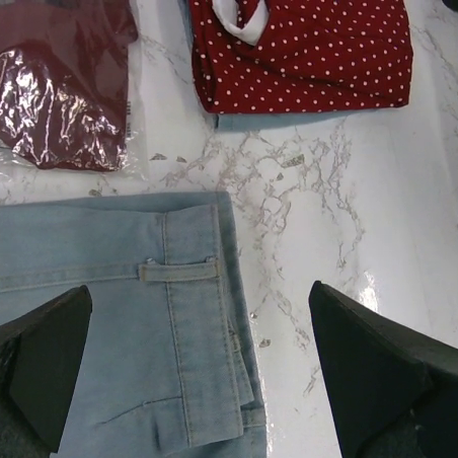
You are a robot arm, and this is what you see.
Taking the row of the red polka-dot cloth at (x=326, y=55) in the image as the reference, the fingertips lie below it.
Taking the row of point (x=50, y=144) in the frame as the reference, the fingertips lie below it.
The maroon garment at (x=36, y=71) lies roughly 24cm from the fingertips.
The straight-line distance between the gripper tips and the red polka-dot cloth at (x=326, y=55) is 28cm.
